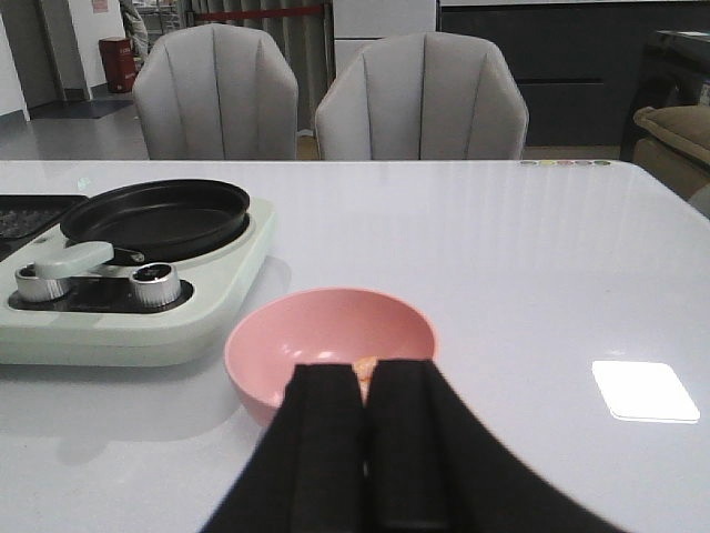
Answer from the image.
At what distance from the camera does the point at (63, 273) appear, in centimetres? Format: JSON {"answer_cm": 35.7}
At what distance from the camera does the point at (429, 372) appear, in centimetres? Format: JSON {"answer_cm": 10.8}
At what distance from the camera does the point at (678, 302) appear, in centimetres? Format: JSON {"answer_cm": 48.4}
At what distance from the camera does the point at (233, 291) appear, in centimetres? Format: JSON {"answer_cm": 41.0}
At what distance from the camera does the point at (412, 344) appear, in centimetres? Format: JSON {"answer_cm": 36.6}
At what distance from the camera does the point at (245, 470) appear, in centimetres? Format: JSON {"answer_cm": 7.9}
